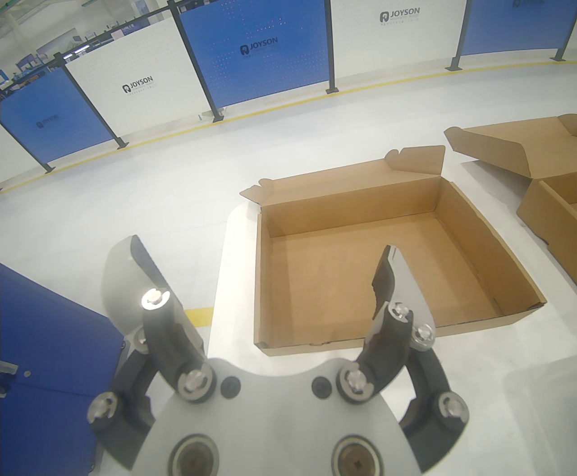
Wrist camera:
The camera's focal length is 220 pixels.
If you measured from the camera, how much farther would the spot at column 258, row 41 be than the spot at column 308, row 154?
Roughly 0.37 m
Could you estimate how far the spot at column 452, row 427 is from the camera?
Roughly 0.06 m
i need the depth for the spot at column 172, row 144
Roughly 2.67 m
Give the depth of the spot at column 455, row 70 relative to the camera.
Roughly 2.46 m
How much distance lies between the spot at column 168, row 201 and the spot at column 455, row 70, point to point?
Roughly 3.68 m
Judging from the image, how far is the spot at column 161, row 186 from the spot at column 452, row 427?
Roughly 2.41 m
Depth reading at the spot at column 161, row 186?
Roughly 2.07 m
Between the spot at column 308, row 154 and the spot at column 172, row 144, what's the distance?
Roughly 1.84 m
